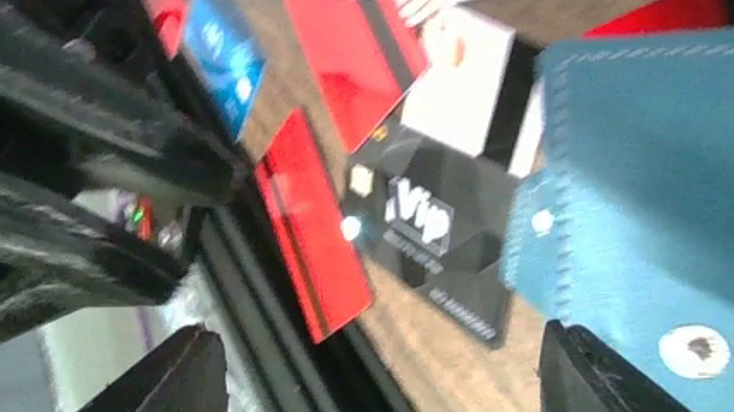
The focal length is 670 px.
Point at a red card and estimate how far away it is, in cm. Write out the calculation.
Position in the image: (293, 175)
Edge pixels: (277, 133), (345, 324)
Apparent size = √((345 - 277)² + (324 - 133)²) = 203 px
Actual size ≈ 8.7 cm
Distance = focal length · actual size / apparent size = 670 · 8.7 / 203 = 28.7 cm
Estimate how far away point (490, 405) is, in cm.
19.9
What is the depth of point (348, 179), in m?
0.253
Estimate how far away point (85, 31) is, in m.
0.147
